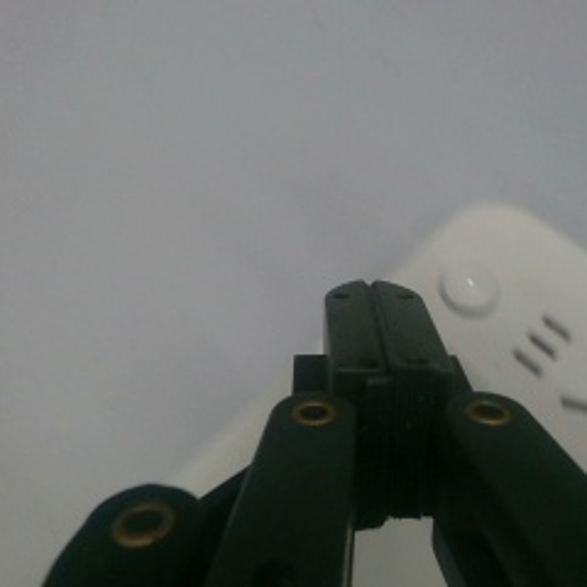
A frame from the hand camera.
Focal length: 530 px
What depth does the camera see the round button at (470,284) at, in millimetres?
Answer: 133 mm
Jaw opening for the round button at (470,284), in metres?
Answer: 0.015 m
